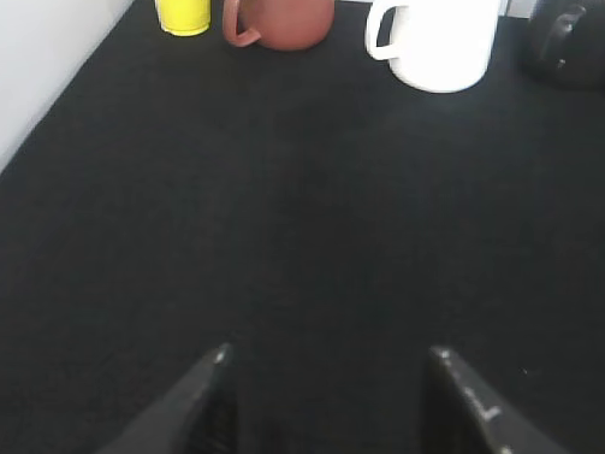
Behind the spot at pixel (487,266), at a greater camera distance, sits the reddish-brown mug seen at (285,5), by 156mm.
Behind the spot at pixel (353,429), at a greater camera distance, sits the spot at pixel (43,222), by 95mm.
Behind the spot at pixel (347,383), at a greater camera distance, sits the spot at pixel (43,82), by 165mm.
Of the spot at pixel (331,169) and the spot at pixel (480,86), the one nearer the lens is the spot at pixel (331,169).
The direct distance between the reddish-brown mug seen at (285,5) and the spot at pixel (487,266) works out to 304mm.
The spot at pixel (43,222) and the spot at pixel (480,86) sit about 372mm from each other.
